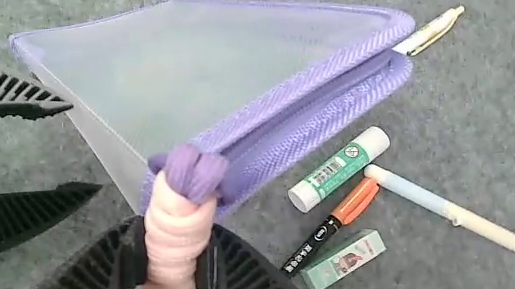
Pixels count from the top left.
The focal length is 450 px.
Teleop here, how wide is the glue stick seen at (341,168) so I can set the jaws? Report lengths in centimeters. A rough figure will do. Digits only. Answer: 2
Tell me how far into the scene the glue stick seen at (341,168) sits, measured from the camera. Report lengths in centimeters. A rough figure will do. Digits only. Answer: 32
